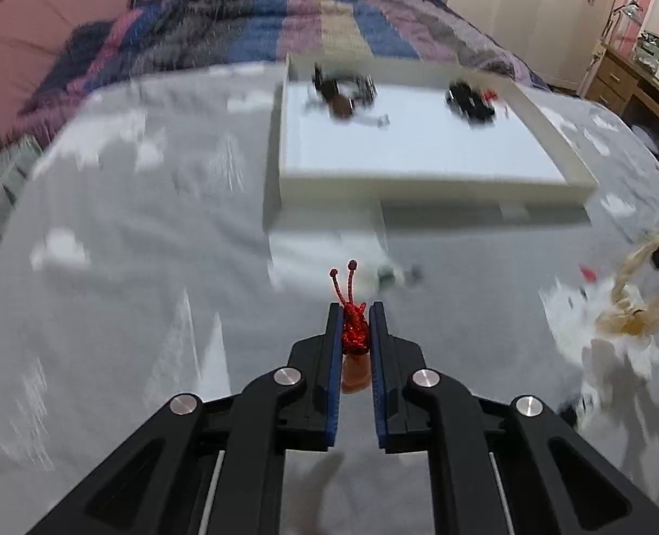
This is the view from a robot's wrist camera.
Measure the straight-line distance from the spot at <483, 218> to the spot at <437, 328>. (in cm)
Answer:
~11.9 cm
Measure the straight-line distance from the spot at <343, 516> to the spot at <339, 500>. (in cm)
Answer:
~1.0 cm
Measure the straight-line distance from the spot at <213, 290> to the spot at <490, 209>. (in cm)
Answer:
~24.0 cm
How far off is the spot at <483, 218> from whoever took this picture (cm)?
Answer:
Roughly 26.9 cm from the viewpoint.
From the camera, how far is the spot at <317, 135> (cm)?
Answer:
It's 31.7 cm away.
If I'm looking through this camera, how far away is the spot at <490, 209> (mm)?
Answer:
Roughly 276 mm.
